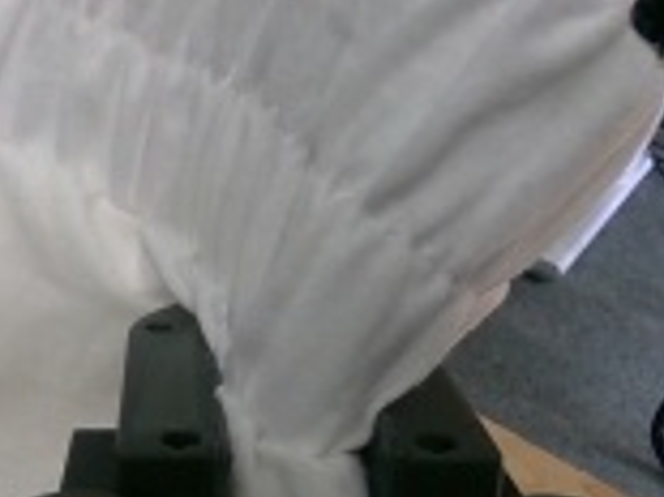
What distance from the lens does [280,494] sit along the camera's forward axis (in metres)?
0.08

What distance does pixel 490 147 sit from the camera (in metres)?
0.08

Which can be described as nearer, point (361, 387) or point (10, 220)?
point (361, 387)

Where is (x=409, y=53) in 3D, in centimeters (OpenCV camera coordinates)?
(0.6, -1.7, 8.5)

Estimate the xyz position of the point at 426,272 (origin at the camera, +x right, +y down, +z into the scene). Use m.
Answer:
(0.008, 0.002, 0.083)

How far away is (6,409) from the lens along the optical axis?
0.378 feet

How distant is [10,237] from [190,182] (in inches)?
1.13

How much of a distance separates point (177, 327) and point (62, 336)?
0.080ft

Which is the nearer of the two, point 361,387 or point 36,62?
point 361,387

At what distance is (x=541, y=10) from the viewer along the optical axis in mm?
82

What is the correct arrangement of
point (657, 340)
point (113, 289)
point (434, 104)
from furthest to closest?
point (657, 340) > point (113, 289) > point (434, 104)

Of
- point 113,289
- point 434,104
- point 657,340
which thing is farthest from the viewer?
point 657,340

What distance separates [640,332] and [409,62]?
5.152 feet

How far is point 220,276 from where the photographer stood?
0.312 ft

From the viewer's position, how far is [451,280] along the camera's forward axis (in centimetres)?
8.3

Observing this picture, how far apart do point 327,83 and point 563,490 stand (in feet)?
1.19

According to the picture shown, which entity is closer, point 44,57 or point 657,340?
point 44,57

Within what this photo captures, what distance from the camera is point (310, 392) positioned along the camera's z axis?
0.274 ft

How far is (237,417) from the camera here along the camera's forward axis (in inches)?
3.33

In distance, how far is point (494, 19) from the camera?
82mm

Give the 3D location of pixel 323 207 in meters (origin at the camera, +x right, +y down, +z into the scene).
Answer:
(-0.001, -0.004, 0.086)

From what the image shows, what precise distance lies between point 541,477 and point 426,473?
1.194 feet
